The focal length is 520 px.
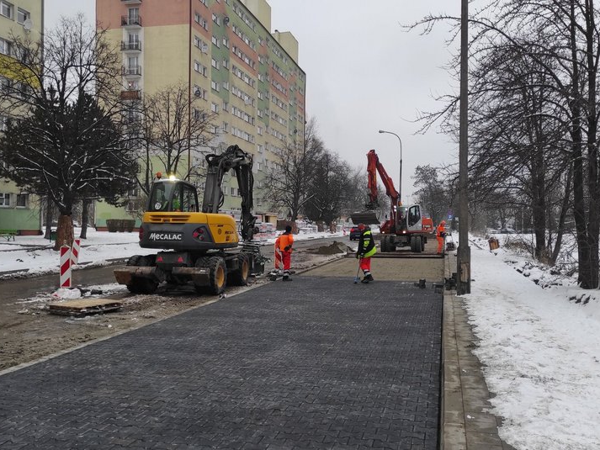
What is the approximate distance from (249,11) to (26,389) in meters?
69.7

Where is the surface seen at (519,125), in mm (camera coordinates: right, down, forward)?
(4767, -2156, 11380)

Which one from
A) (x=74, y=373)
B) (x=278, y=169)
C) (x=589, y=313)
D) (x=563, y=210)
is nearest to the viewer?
(x=74, y=373)

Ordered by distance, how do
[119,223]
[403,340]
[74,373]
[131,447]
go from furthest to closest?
[119,223]
[403,340]
[74,373]
[131,447]

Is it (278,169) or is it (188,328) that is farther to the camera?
(278,169)

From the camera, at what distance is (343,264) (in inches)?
779

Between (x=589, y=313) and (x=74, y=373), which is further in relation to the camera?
(x=589, y=313)

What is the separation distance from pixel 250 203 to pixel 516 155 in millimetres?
7116

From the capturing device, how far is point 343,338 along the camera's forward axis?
7.35m

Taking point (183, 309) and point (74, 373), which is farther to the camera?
point (183, 309)

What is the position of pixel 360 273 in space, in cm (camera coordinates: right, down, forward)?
(186, 151, 1611)

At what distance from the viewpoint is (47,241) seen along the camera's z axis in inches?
1219

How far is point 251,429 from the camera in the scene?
4098 millimetres

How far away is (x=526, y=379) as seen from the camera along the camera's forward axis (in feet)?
17.2

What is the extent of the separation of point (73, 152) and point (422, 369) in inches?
736

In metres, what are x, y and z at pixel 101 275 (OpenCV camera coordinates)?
(-6.32, 1.61, 16.55)

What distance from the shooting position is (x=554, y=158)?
10.7 metres

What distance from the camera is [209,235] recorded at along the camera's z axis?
37.6 ft

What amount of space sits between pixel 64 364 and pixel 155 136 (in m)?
29.6

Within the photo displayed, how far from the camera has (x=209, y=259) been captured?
11.6 m

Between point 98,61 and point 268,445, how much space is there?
70.7 ft

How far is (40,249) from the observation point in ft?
75.3

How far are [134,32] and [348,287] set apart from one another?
47.7 m
